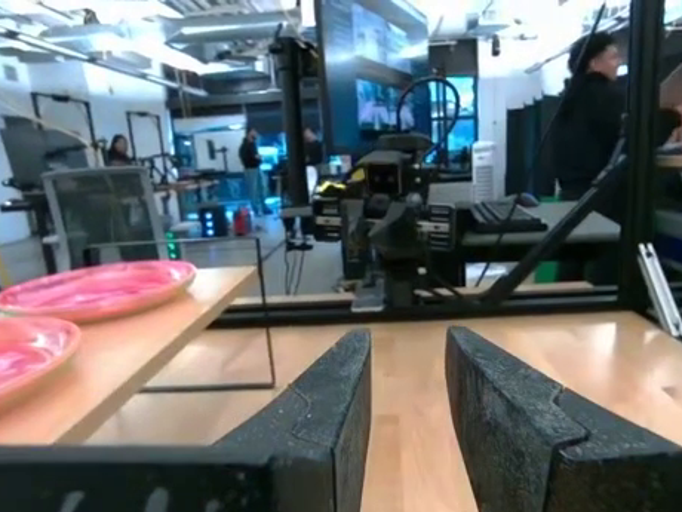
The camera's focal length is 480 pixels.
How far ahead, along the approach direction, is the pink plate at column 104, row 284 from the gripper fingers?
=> ~0.333 meters.
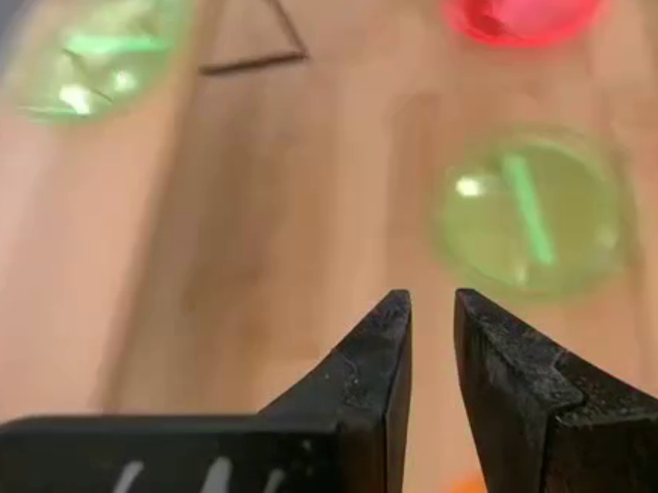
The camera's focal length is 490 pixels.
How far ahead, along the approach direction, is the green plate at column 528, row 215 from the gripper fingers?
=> ~0.278 meters.
